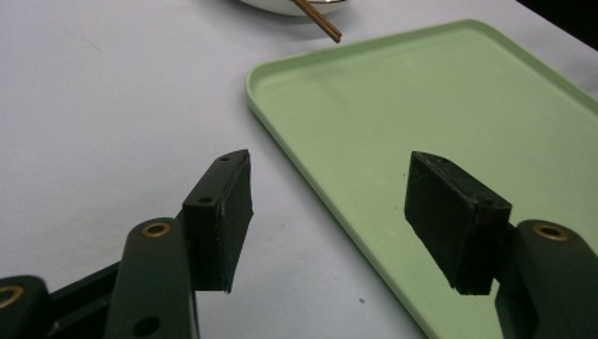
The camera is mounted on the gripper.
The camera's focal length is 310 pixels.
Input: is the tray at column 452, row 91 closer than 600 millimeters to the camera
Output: Yes.
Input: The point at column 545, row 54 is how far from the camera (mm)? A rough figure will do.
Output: 432 millimeters.
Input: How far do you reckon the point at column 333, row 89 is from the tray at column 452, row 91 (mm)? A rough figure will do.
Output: 134 millimeters.
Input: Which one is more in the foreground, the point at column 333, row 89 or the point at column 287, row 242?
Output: The point at column 287, row 242.
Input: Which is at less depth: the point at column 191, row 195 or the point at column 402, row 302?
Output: The point at column 191, row 195.
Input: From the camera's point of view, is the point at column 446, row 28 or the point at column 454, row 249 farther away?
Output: The point at column 446, row 28.
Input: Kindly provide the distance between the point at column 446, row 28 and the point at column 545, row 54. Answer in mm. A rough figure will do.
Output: 181 millimeters.
